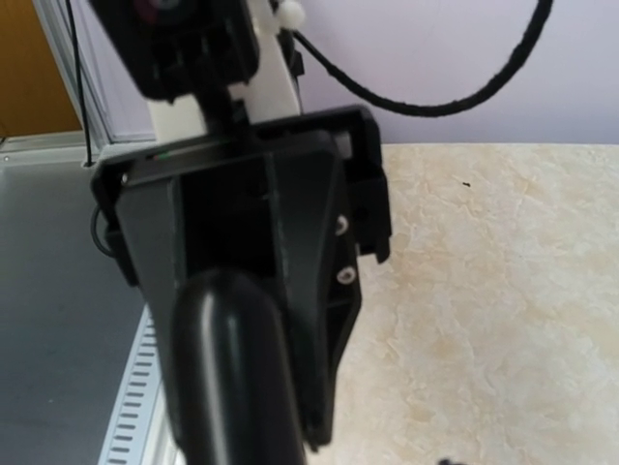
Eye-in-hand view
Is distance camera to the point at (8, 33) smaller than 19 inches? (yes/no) no
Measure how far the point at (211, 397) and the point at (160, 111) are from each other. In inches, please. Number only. 4
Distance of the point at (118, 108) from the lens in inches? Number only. 28
